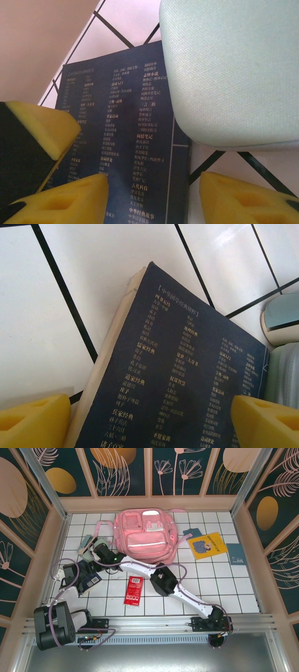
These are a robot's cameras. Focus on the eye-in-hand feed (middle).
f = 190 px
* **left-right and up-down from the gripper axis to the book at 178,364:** right: 1.5 centimeters, then up: 1.1 centimeters
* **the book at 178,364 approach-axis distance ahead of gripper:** 2.0 centimeters
